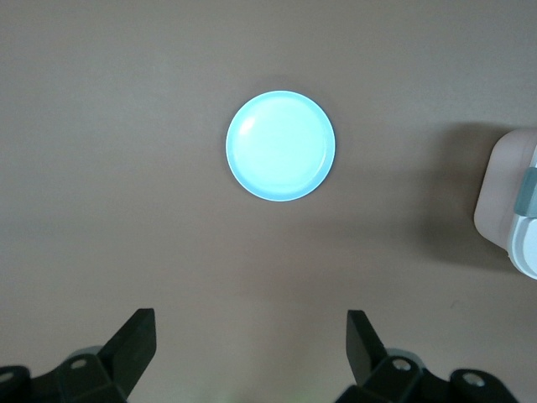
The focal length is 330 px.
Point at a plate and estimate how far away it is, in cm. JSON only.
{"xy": [280, 142], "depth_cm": 56.0}
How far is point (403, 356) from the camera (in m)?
0.110
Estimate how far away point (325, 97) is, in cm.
55.0
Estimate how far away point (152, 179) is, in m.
0.585
